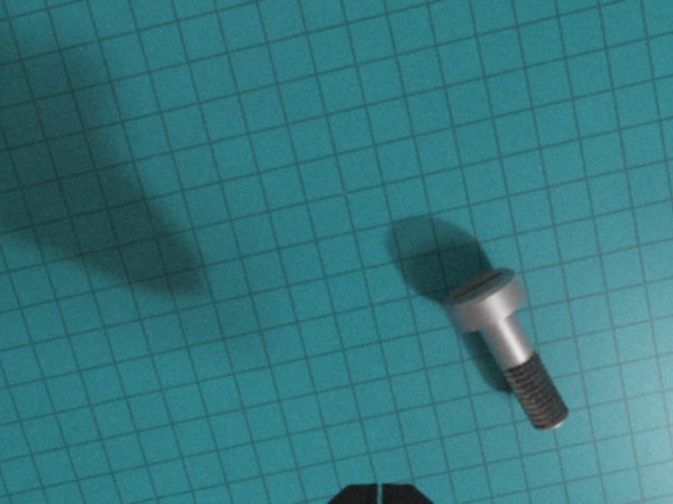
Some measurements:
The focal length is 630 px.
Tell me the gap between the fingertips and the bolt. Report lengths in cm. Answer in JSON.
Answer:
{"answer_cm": 5.8}
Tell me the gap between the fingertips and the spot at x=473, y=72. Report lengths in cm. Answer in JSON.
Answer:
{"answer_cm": 11.9}
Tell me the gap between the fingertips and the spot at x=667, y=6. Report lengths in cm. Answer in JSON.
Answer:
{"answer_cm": 15.5}
